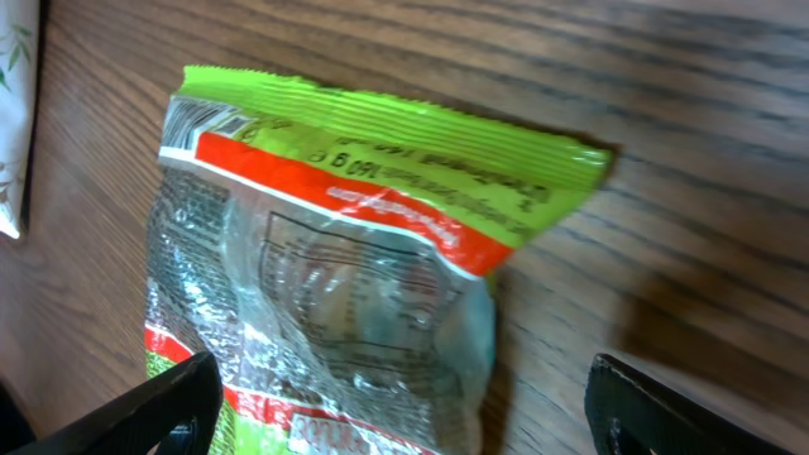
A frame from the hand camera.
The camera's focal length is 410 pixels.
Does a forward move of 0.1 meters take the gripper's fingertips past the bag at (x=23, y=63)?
No.
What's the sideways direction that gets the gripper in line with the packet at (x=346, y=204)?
Left.
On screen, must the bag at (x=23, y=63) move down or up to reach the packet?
Down.
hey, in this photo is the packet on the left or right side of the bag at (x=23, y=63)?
Right.
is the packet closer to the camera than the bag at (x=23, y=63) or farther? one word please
Closer.
